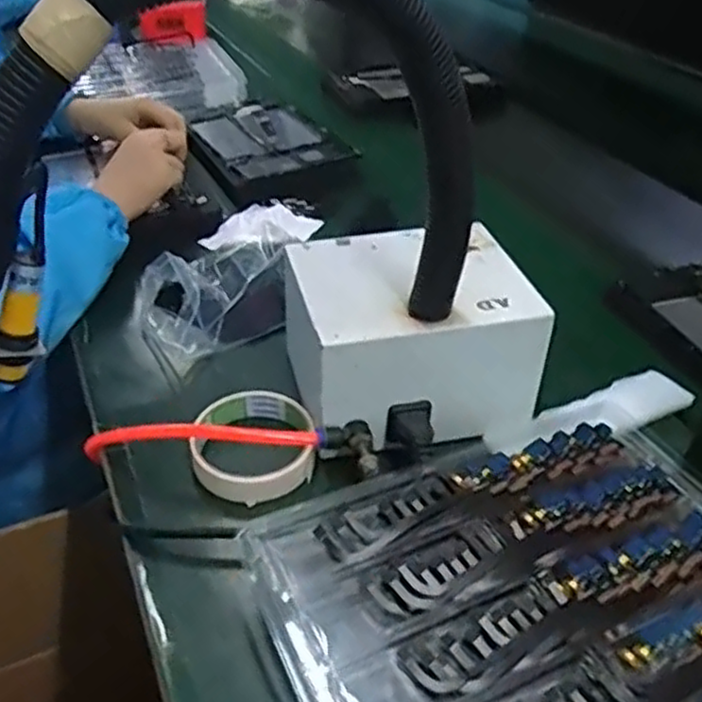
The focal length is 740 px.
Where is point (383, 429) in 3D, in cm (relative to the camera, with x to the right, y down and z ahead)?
(2.2, 5.3, 51.5)

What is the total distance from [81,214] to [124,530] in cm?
30.6

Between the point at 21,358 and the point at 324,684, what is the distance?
220mm

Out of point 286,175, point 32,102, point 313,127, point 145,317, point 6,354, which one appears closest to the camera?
point 32,102

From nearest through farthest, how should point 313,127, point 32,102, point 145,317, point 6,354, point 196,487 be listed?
point 32,102 → point 6,354 → point 196,487 → point 145,317 → point 313,127

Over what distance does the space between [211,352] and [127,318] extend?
0.10 m

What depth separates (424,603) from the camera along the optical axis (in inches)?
15.57

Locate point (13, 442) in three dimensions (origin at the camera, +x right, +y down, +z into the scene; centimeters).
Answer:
(-38.7, 10.5, 83.2)

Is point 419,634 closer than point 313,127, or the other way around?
point 419,634

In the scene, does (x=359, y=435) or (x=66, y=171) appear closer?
(x=359, y=435)

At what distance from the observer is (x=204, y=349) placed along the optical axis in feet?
2.00

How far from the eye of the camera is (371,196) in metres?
0.83

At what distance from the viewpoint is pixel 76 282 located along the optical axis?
0.63 m

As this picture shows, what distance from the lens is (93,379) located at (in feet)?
1.99

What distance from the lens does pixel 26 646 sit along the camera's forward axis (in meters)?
0.70

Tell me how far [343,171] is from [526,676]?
608 millimetres

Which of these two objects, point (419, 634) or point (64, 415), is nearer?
point (419, 634)

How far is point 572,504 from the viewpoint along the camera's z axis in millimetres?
450

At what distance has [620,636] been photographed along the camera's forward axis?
0.39 metres

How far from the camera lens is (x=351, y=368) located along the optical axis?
0.48 meters

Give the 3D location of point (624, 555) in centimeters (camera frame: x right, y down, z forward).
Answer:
(14.8, 11.1, 42.5)

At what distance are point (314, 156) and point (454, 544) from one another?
579mm

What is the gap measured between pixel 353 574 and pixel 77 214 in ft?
1.37
